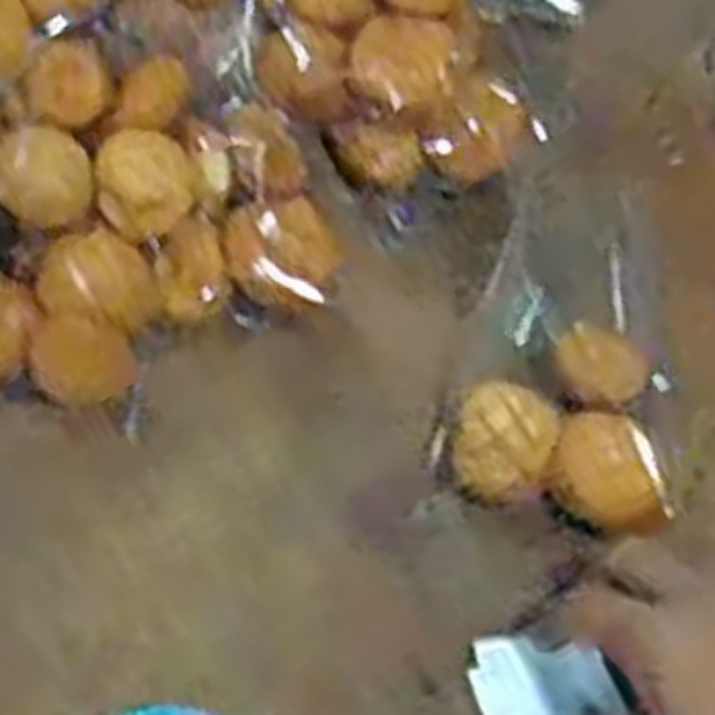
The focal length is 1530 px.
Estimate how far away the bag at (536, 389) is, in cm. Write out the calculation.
Opposite edges: (601, 203), (601, 537)
Physical size ≈ 15.0 cm
Size in the image = 537 − 203 = 334 px
Depth = focal length × physical size ÷ size in the image = 1530 × 15.0 ÷ 334 = 68.7 cm
